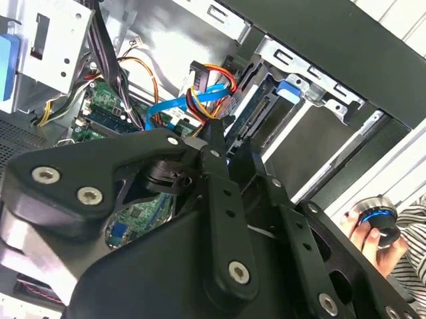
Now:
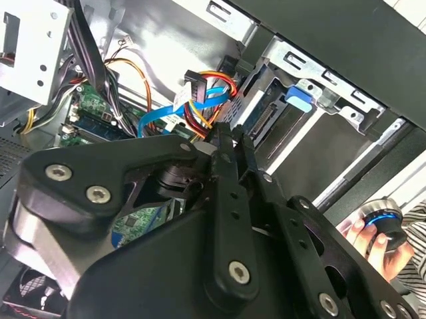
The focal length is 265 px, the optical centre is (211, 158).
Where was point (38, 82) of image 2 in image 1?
[62, 73]
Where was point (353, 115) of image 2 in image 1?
[337, 107]
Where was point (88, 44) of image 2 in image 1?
[104, 41]
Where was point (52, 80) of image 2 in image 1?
[73, 71]
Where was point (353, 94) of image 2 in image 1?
[336, 87]
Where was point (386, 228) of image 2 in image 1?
[380, 225]
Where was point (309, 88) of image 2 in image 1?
[297, 82]
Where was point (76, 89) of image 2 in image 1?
[89, 85]
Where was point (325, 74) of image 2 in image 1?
[310, 69]
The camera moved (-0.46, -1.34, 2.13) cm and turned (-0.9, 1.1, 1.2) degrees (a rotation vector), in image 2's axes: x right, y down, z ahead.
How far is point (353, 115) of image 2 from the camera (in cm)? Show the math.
In image 1: (337, 107)
Lens distortion: small
Corrected for the turn = (337, 107) rotated by (0.9, -1.1, -1.2) degrees = (330, 101)
Parallax in x = 330 - 353 = -23 px
Pixels from centre = 330 - 211 = 119 px
Depth = (focal length · move right - pixels from centre · move ahead) / parallax = (265 · (-0.46) - 119 · 2.13) / (-23) = (-121.9 - 253.47) / (-23) = -375.37 / (-23) = 16.3 cm
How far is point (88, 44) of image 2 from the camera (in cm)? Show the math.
In image 1: (104, 41)
Lens distortion: small
Corrected for the turn = (104, 41) rotated by (0.9, -1.1, -1.2) degrees = (95, 37)
Parallax in x = 95 - 88 = 7 px, too small to triangulate
Estimated depth ≈ 17.3 cm
